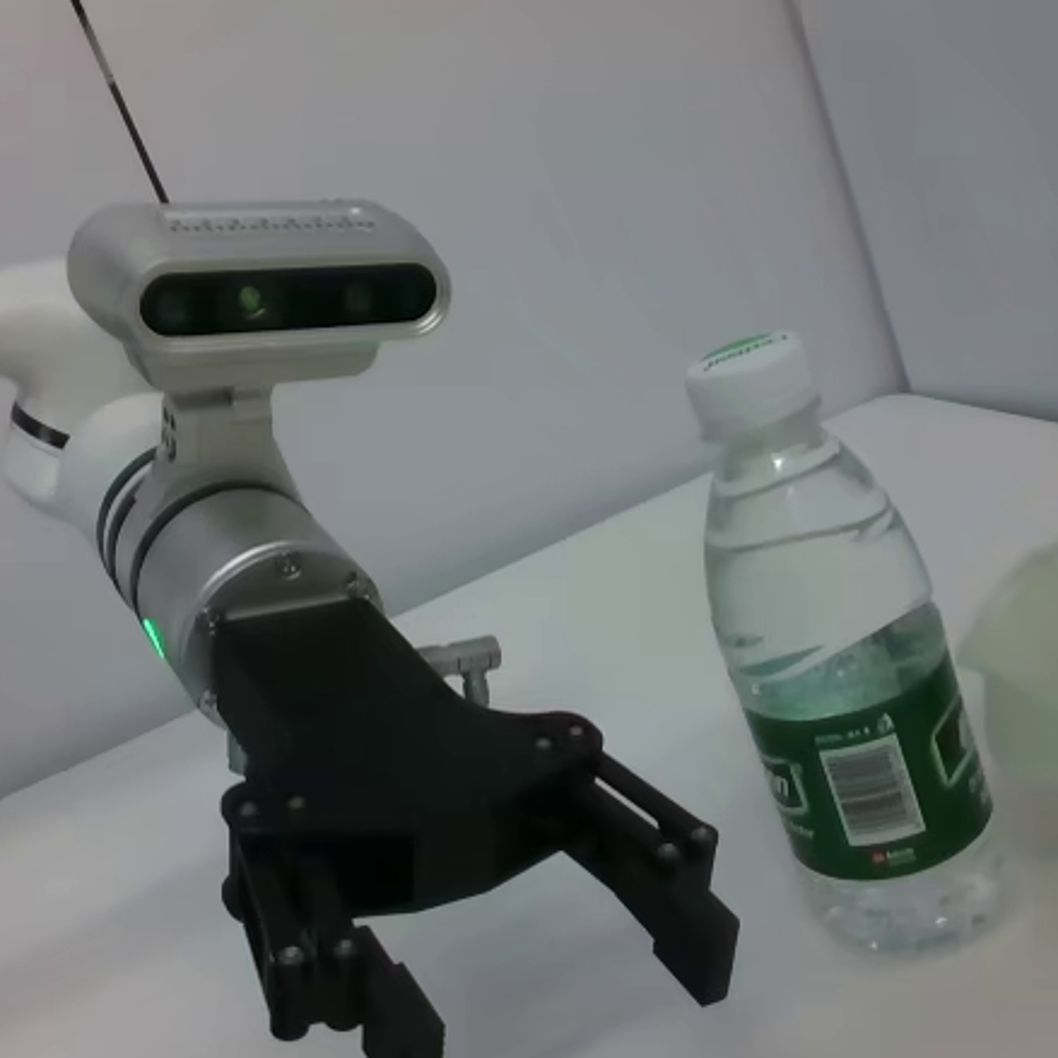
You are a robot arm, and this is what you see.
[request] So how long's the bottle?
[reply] Looks like 0.18 m.
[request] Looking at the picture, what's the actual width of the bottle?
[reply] I'd put it at 0.06 m.
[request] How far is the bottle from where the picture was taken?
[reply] About 0.38 m from the camera.
